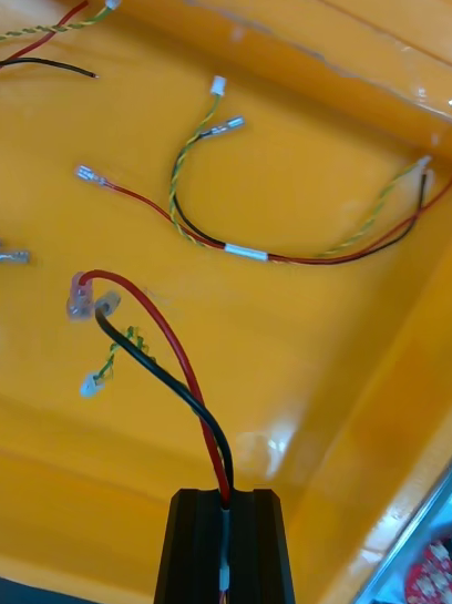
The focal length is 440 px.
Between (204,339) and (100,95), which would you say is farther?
(204,339)

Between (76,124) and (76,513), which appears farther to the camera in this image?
(76,513)

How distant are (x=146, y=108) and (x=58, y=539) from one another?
24.6 centimetres

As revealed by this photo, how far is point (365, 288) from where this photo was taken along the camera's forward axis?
0.248 metres

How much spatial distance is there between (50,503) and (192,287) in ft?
0.536

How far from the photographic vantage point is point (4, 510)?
0.259 m

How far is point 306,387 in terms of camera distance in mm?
272

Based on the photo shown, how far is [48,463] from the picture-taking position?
292 millimetres

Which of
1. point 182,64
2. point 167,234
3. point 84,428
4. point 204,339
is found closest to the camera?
point 182,64

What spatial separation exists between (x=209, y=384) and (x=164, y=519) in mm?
105

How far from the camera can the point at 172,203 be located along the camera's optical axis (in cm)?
22.5

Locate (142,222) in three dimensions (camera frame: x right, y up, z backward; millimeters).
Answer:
(-44, 43, -232)

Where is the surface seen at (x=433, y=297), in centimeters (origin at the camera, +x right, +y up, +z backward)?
(11.4, 0.3, -23.9)

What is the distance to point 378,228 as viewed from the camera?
23.4cm

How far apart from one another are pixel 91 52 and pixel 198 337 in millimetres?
157

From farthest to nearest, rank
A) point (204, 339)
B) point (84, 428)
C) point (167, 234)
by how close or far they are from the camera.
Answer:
1. point (84, 428)
2. point (204, 339)
3. point (167, 234)

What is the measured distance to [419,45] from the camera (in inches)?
5.76

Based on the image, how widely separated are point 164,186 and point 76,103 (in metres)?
0.057

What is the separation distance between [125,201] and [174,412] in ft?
0.439

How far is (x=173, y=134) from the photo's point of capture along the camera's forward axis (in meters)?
0.216

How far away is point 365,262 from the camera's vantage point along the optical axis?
0.242 metres

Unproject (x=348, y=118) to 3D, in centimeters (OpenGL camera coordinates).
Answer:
(6.1, 9.1, -21.4)
